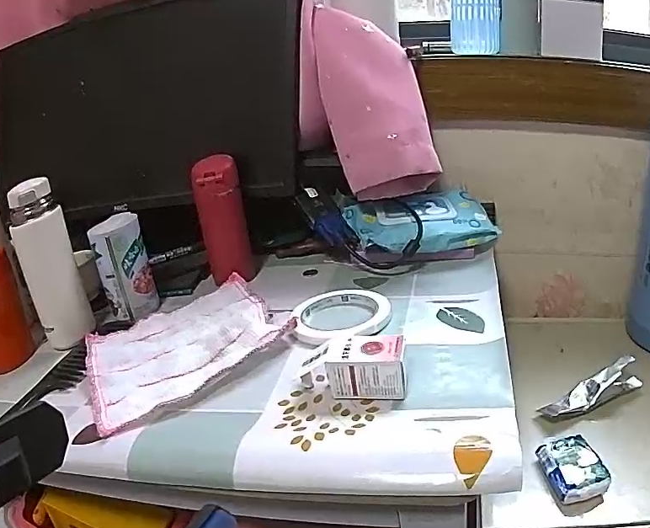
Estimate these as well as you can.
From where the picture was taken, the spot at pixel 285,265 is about 0.685 m away.
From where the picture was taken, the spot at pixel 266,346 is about 0.467 m away.
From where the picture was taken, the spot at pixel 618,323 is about 0.676 m away.
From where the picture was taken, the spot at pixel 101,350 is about 0.525 m away.
